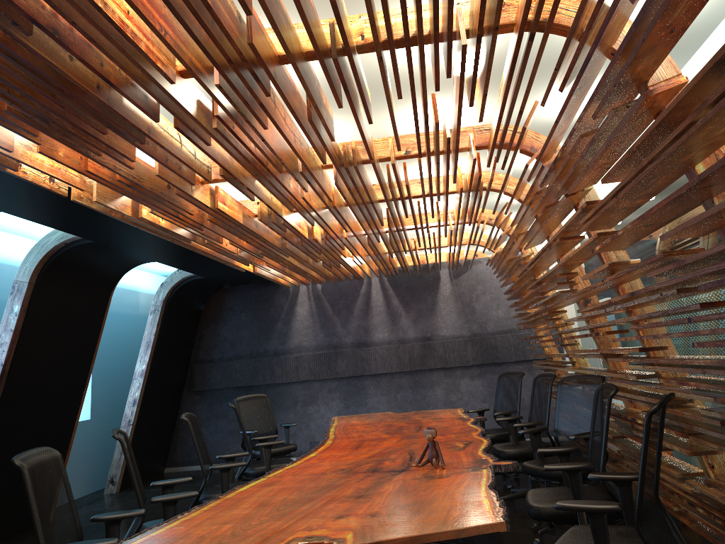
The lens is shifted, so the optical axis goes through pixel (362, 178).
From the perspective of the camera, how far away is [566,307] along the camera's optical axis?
10524mm

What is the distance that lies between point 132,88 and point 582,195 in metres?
3.14

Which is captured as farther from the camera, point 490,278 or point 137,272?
point 137,272

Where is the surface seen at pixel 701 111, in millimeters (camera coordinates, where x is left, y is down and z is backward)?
(-1243, -247, -2278)

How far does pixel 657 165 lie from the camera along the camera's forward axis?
2.76m

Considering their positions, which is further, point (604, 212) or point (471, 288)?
point (471, 288)

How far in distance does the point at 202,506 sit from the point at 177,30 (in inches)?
102

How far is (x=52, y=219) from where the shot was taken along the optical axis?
5.74 m

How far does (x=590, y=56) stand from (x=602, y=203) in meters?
1.12

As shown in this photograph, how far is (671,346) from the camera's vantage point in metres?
4.43

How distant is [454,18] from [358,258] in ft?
19.7

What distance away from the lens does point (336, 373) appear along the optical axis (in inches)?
423

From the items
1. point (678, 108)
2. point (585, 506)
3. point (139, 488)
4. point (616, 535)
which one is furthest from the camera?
point (139, 488)

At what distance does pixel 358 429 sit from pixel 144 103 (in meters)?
4.74

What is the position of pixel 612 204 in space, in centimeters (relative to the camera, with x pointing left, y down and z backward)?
(-140, 14, -348)

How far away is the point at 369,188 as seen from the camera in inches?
216

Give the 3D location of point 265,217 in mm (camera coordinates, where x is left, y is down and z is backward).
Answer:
(958, 386, -6156)

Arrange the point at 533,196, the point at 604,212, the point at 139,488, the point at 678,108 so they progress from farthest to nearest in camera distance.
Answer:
the point at 533,196, the point at 139,488, the point at 604,212, the point at 678,108

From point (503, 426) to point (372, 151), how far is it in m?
4.78

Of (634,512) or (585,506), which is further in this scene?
(634,512)

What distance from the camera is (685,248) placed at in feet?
18.5

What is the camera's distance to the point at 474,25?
2965 millimetres

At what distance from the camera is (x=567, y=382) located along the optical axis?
5.61 m
